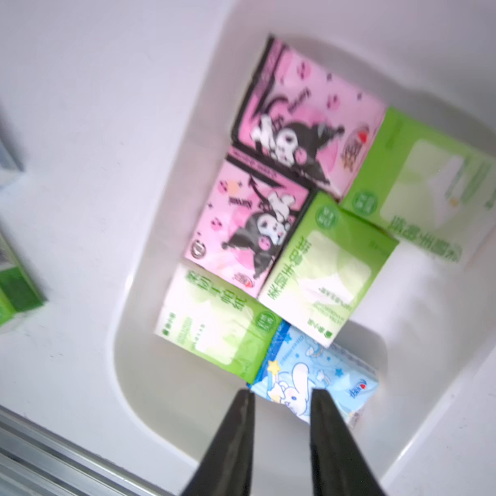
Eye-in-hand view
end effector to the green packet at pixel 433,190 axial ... 67 millimetres.
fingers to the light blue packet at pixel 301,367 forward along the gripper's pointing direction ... 58 millimetres.
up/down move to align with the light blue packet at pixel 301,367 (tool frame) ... 48 millimetres down.
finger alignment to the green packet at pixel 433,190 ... 74 millimetres to the right / 51 millimetres up.
